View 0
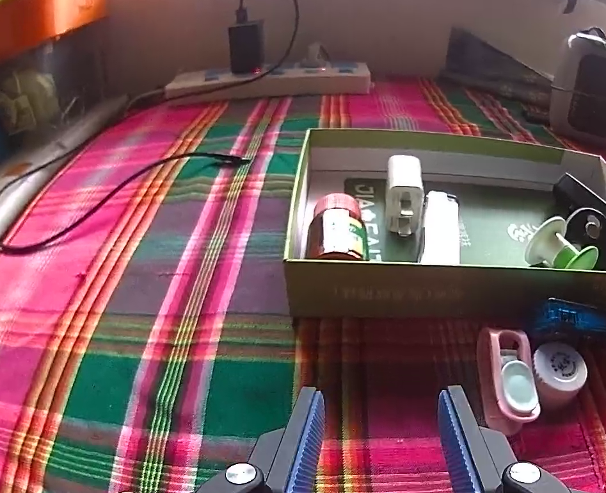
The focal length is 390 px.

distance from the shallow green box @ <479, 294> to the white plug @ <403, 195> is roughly 74 millimeters
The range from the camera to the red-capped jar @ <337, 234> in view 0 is 180 millimeters.
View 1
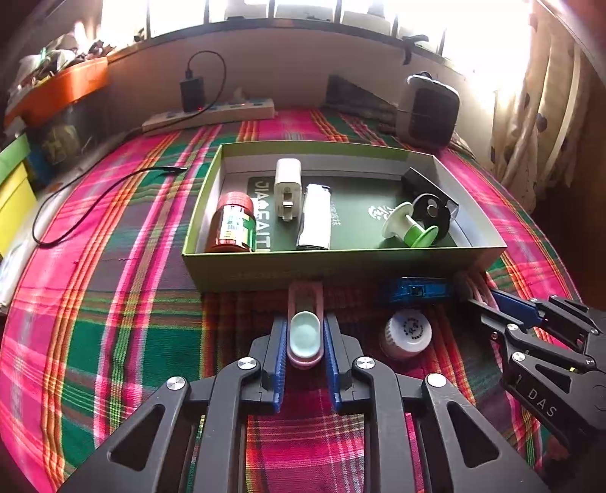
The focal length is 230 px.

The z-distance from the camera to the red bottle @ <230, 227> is 127 millimeters.
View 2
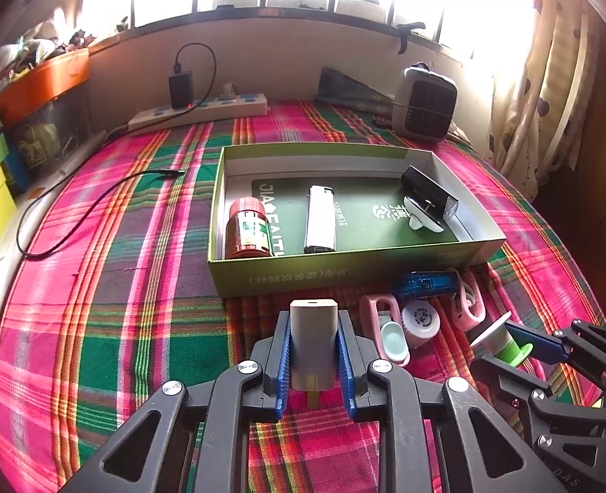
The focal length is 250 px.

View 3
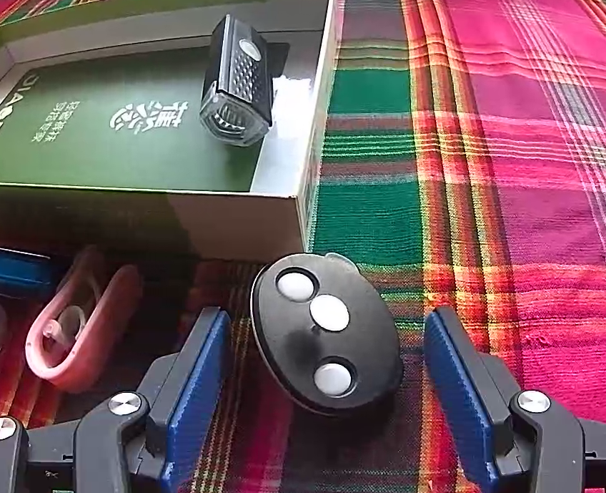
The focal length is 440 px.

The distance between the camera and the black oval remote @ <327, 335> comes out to 108 millimeters.
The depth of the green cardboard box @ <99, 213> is 132 millimeters.
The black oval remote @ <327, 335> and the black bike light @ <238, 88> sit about 99 millimeters from each other.
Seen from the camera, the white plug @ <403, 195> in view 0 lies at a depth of 214 millimeters.
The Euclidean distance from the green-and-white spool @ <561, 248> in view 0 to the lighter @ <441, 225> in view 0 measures 71 millimeters.
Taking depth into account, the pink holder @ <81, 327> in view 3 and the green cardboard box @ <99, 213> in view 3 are 37 millimeters apart.
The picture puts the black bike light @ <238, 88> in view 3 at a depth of 157 millimeters.
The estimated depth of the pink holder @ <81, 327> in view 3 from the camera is 122 millimeters.
